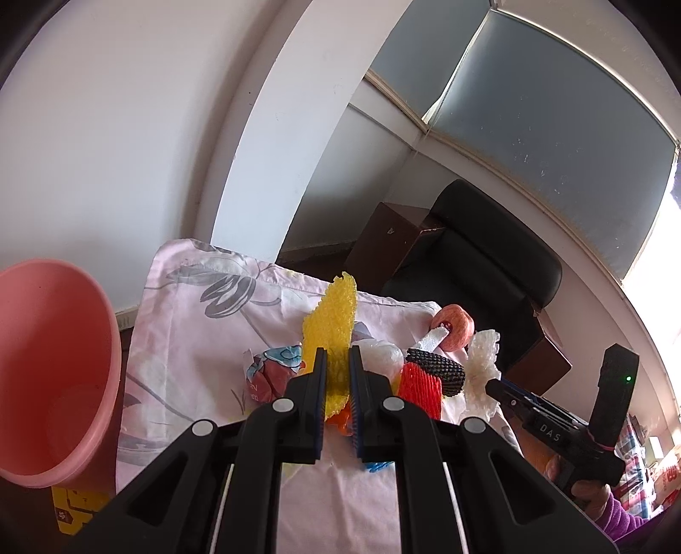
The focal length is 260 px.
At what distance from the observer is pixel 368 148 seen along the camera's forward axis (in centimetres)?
116.9

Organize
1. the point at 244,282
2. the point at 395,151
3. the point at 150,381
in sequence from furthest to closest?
the point at 395,151 → the point at 244,282 → the point at 150,381

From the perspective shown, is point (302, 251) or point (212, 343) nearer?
point (212, 343)

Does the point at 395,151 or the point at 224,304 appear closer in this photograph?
the point at 224,304

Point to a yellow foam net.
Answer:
(330, 324)

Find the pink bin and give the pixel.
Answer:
(55, 371)

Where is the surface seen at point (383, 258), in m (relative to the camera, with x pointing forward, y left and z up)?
(0.900, -0.155, 0.106)

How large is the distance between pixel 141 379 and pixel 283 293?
0.212 metres

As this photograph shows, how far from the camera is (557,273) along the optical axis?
98.9 cm

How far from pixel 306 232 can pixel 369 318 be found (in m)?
1.002

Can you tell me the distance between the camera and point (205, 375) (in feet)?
0.696

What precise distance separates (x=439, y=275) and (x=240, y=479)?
1255 mm

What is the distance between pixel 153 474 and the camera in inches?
1.67

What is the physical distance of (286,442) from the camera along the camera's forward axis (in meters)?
0.066

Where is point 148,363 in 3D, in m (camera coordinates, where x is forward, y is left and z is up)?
(0.181, 0.168, -0.065)

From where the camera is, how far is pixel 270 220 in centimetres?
70.8

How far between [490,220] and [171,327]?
1.360 meters

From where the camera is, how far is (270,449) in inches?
2.32

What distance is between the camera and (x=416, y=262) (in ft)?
3.677
